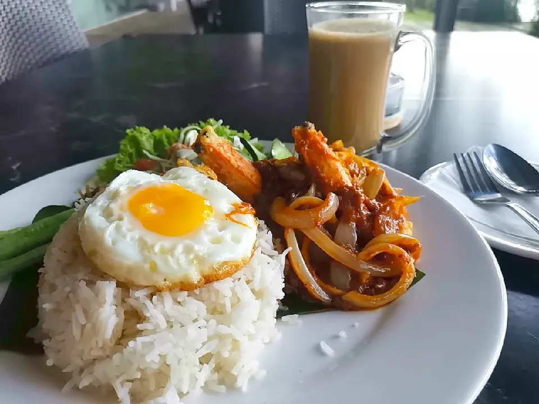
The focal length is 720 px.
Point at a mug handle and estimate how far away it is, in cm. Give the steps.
Position in the image: (425, 92)
Opposite edges: (398, 145), (426, 36)
Apparent size = sqrt((426 - 398)^2 + (145 - 36)^2) = 113 px
Physical size ≈ 8.5 cm
Depth = focal length * physical size / apparent size = 720 * 8.5 / 113 = 54.2 cm
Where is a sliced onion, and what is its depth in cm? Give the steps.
Position in the image: (356, 257)
Opposite edges: (301, 230), (401, 269)
Apparent size = sqrt((401 - 301)^2 + (269 - 230)^2) = 107 px
Physical size ≈ 6.1 cm
Depth = focal length * physical size / apparent size = 720 * 6.1 / 107 = 41.0 cm
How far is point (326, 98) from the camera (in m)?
0.550
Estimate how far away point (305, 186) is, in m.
0.445
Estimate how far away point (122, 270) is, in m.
0.365
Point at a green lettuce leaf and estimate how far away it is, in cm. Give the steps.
Position in the image: (157, 148)
Opposite edges: (100, 166), (246, 131)
Apparent size = sqrt((246 - 100)^2 + (166 - 131)^2) = 150 px
Physical size ≈ 11.6 cm
Depth = focal length * physical size / apparent size = 720 * 11.6 / 150 = 55.7 cm
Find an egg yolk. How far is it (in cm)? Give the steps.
Position in the image: (169, 209)
Opposite edges: (128, 205), (212, 215)
Apparent size = sqrt((212 - 128)^2 + (215 - 205)^2) = 85 px
Physical size ≈ 4.5 cm
Depth = focal length * physical size / apparent size = 720 * 4.5 / 85 = 38.1 cm
